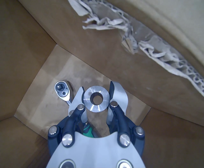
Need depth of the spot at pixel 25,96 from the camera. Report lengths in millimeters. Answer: 184 millimeters
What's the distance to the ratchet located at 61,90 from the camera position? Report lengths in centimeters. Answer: 16.3 centimeters
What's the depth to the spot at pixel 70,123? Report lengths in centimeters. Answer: 7.0 centimeters
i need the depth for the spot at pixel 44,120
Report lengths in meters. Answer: 0.188 meters
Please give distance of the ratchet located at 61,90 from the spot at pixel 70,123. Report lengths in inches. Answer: 4.3 inches
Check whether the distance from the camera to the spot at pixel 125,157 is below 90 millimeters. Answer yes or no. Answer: yes
